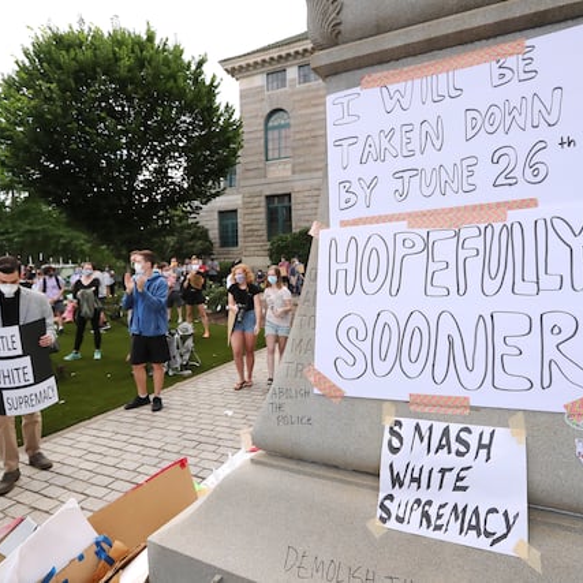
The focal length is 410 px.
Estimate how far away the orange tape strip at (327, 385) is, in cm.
148.5
